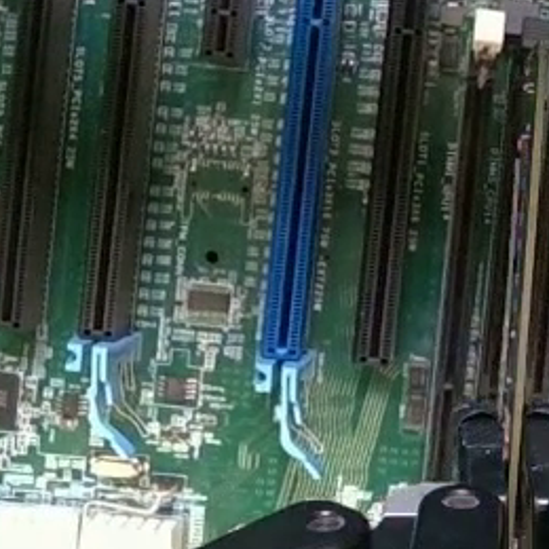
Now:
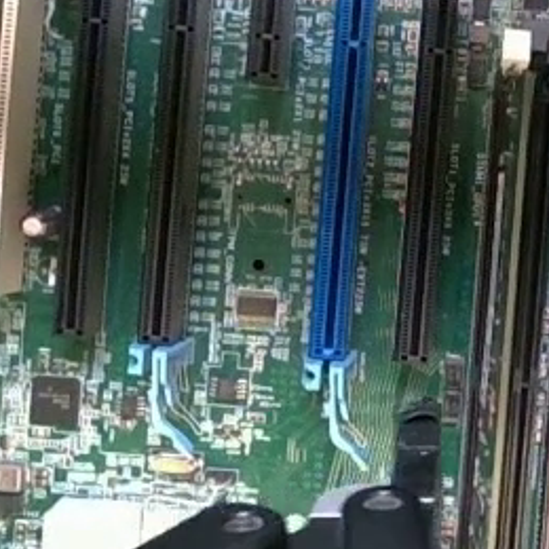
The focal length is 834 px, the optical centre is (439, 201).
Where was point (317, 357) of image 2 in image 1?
[270, 357]
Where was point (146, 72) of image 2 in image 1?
[96, 49]
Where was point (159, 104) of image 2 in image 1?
[107, 83]
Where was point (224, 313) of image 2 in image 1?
[174, 308]
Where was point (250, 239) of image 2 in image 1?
[203, 229]
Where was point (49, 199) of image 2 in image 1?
out of view
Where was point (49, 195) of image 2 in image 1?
out of view
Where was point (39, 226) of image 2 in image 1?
out of view
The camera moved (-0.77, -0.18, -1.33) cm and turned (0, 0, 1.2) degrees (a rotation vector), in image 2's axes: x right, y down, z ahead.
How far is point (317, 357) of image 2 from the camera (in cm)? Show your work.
Same point in image 1: (270, 357)
Lens distortion: small
Without the rotation = (270, 357) rotated by (0, 0, -1.2) degrees = (273, 361)
Disparity in x = 273 - 317 = -44 px
Pixels from centre = 273 - 439 = -166 px
Depth = (focal length * move right - pixels from centre * move ahead) / disparity = (834 * (-0.77) - (-166) * (-1.33)) / (-44) = (-642.18 - 220.78) / (-44) = -862.96 / (-44) = 19.6 cm
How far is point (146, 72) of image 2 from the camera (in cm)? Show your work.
Same point in image 1: (96, 49)
Lens distortion: small
Without the rotation = (96, 49) rotated by (0, 0, -1.2) degrees = (93, 56)
Disparity in x = 93 - 146 = -53 px
Pixels from centre = 93 - 439 = -346 px
Depth = (focal length * move right - pixels from centre * move ahead) / disparity = (834 * (-0.77) - (-346) * (-1.33)) / (-53) = (-642.18 - 460.18) / (-53) = -1102.36 / (-53) = 20.8 cm
